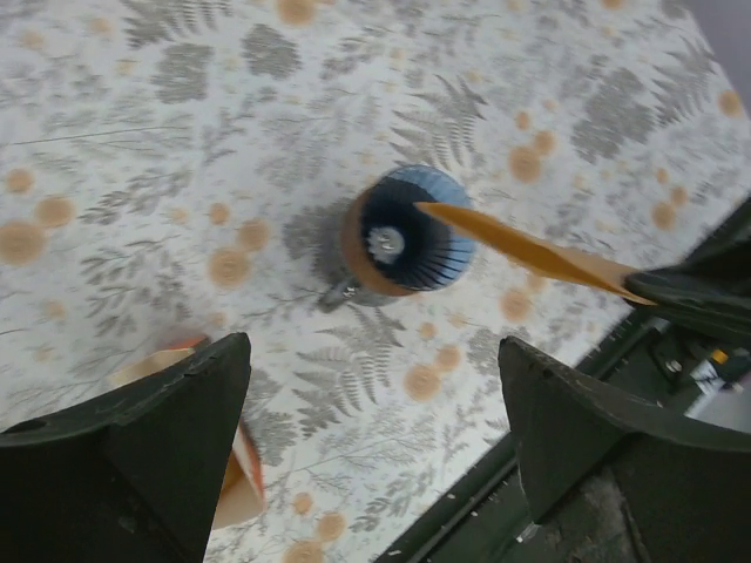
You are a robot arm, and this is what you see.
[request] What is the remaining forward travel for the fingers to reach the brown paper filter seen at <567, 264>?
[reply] approximately 4.2cm
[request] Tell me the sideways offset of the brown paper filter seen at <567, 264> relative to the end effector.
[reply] 7.7cm to the right
